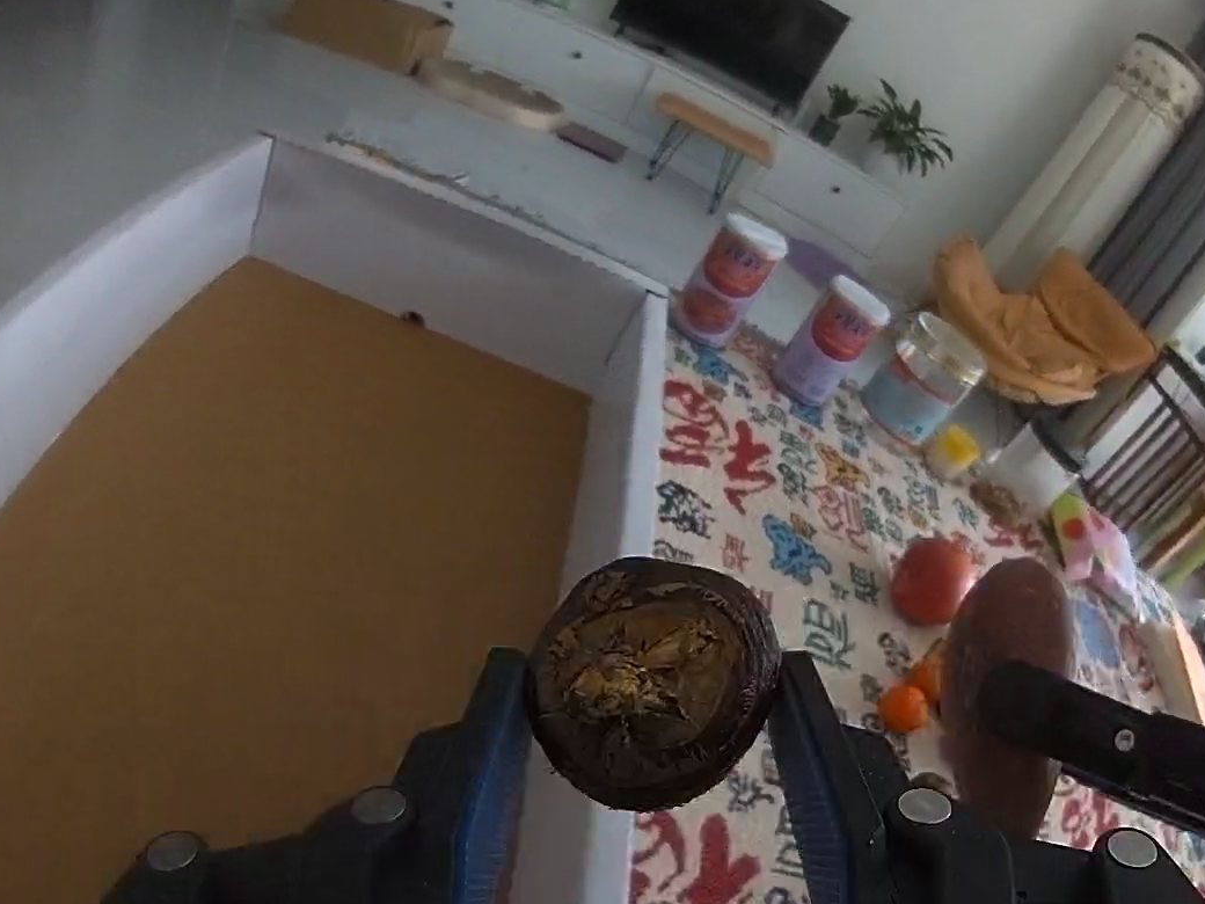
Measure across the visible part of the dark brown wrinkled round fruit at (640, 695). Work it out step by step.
Physical size ≈ 4.1 cm
Endpoints: (574, 788), (726, 576)
Apparent size = √((726 − 574)² + (788 − 576)²) = 261 px
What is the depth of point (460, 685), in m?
0.323
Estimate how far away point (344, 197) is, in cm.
42.8
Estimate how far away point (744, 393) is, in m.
0.650
